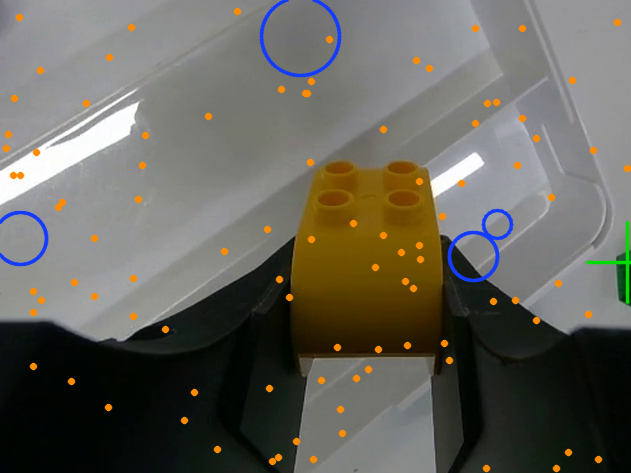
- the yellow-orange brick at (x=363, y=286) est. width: 33 millimetres.
